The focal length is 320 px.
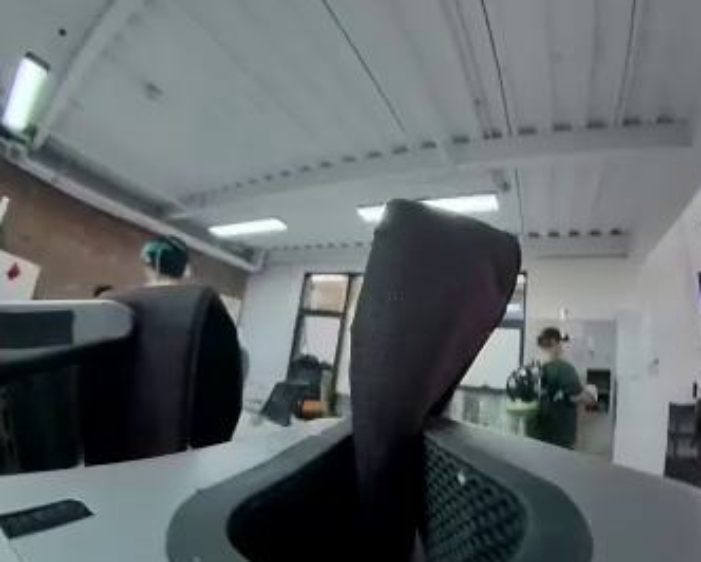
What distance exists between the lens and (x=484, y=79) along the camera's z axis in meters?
1.612

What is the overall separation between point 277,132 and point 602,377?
12.096 ft

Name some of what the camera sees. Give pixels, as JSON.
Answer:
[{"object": "wide padded shoulder strap", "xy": [414, 341]}]

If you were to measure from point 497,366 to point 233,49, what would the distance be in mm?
4099

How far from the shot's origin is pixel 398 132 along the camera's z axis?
2267 millimetres

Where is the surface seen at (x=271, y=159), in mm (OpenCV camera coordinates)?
(-777, -1160, 2951)

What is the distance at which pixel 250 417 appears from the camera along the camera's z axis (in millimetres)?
2134

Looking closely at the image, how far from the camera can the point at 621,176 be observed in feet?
6.697

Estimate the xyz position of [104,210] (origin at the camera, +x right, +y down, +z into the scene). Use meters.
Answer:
(-3.578, -0.975, 4.046)

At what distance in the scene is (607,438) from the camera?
7.477ft

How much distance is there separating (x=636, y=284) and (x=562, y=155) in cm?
211.7

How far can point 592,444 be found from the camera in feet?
7.668

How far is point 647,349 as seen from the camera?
2.316 metres

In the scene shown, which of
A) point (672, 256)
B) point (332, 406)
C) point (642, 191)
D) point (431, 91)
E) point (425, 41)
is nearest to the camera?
point (425, 41)

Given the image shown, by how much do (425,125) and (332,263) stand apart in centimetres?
316.6

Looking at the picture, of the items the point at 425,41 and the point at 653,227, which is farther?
the point at 653,227

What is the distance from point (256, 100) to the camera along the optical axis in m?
2.172

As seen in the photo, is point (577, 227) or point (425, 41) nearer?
point (425, 41)
